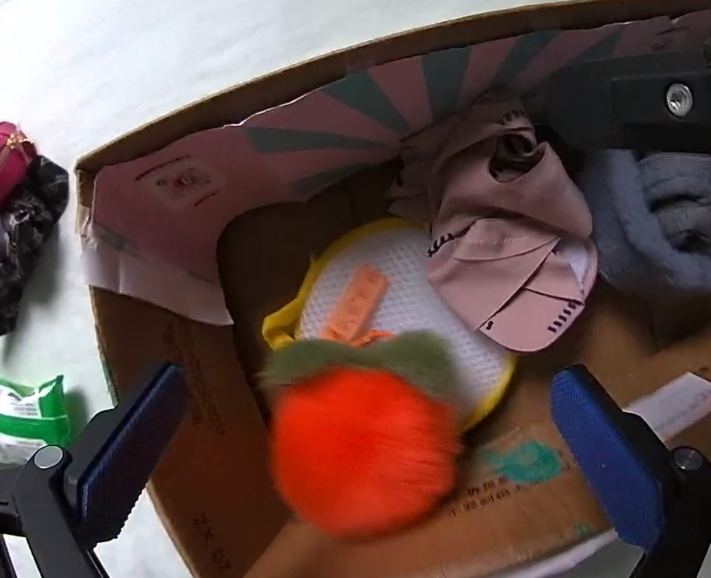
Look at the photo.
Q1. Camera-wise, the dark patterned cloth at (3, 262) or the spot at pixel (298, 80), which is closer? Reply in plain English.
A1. For the dark patterned cloth at (3, 262) versus the spot at pixel (298, 80), closer to the camera is the spot at pixel (298, 80).

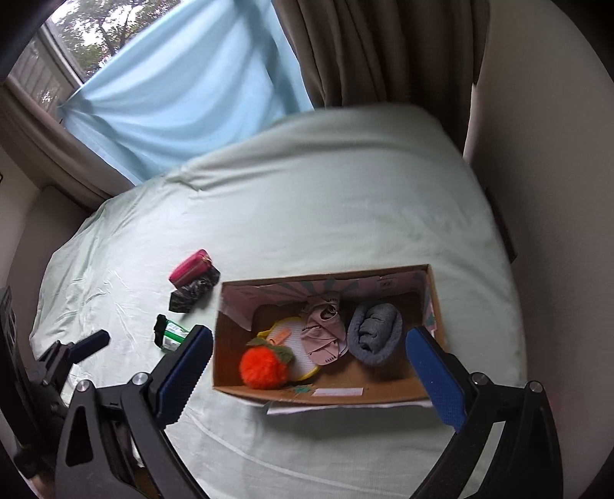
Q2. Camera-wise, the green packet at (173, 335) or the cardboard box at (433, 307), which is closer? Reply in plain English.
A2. For the green packet at (173, 335) versus the cardboard box at (433, 307), closer to the camera is the cardboard box.

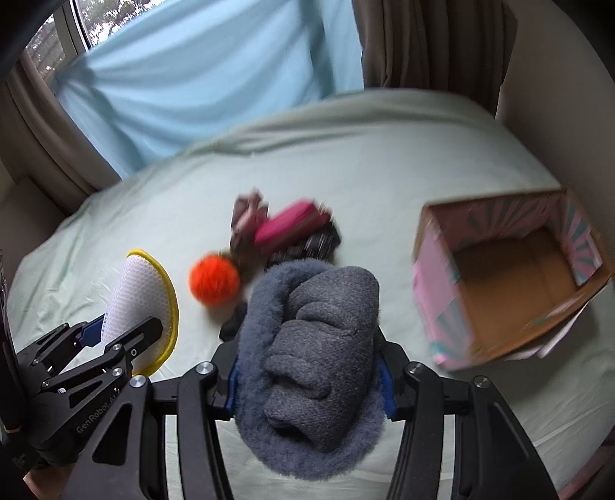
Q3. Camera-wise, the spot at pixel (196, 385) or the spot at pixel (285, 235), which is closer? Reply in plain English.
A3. For the spot at pixel (196, 385) versus the spot at pixel (285, 235), closer to the camera is the spot at pixel (196, 385).

